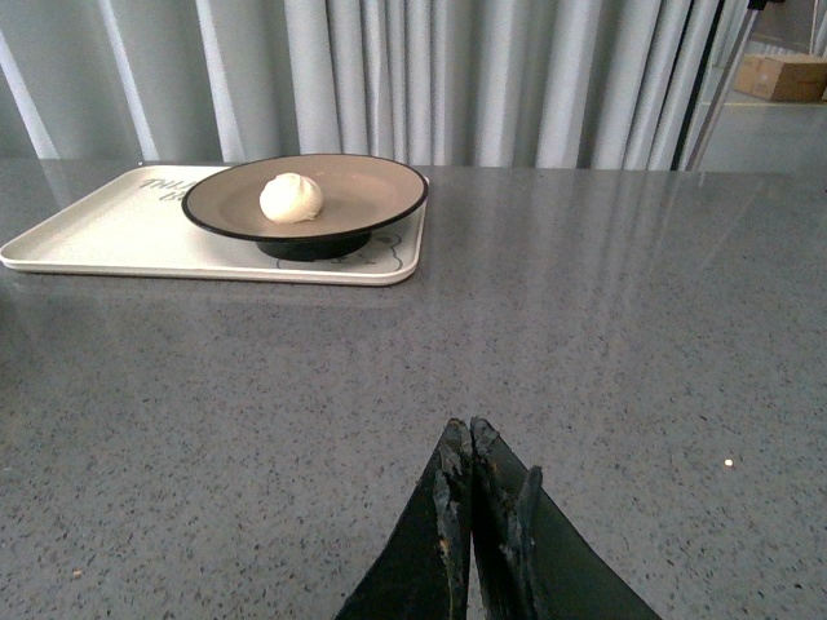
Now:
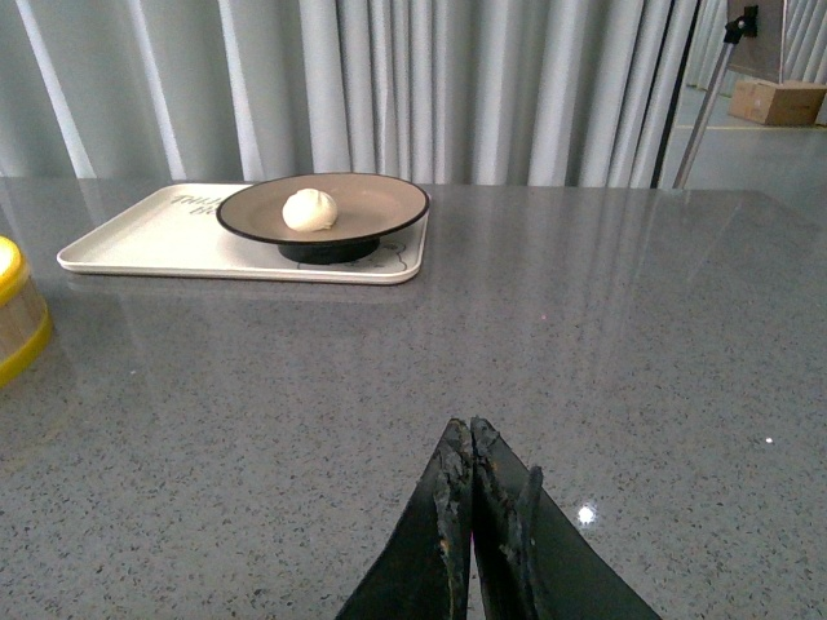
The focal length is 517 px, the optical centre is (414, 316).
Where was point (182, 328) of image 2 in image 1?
[138, 341]
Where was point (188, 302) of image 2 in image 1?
[147, 308]
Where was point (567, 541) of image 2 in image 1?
on the gripper
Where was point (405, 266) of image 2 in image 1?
[400, 263]
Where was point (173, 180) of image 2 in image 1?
[145, 160]
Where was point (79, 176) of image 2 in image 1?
[40, 156]
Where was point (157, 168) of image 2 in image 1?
[127, 147]
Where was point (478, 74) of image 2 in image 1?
[482, 42]
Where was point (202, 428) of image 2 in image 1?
[149, 476]
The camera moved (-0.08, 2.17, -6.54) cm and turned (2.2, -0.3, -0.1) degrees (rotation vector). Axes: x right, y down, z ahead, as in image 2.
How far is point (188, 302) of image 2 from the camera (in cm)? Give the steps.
Match in image 1: (147, 308)
Lens distortion: small
Corrected for the turn = (147, 308) rotated by (-2.2, 0.3, 0.1) degrees = (150, 327)
Parallax in x = 150 - 188 = -38 px
Pixels from centre = 150 - 414 = -264 px
Depth = (focal length * move right - pixels from centre * move ahead) / parallax = (517 * (-0.08) - (-264) * (-6.54)) / (-38) = (-41.36 - 1726.56) / (-38) = -1767.92 / (-38) = 46.5 cm
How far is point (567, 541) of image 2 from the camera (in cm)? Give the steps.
Match in image 1: it moves with the camera, so can't triangulate
Depth by eye: about 6.7 cm
